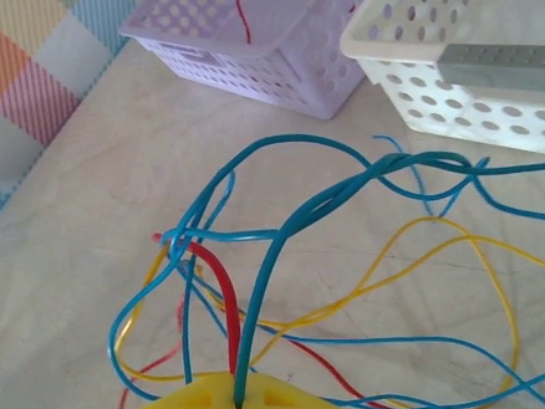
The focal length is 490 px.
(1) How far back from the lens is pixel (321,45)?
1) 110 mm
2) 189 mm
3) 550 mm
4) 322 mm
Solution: 4
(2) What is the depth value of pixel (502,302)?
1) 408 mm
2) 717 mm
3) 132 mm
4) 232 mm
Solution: 4
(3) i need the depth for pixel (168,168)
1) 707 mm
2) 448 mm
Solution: 2
